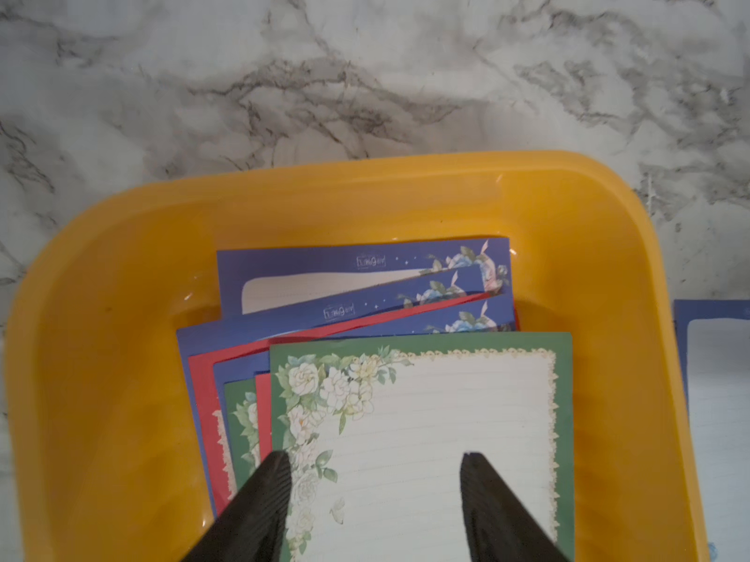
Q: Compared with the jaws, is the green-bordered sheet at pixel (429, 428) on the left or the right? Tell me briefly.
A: Hmm, right.
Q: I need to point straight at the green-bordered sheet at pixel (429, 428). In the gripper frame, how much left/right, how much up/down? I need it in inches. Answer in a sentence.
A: Go 1.3 inches right and 2.4 inches down.
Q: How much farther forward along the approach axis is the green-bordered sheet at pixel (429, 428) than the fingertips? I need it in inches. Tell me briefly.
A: 2.5 inches.
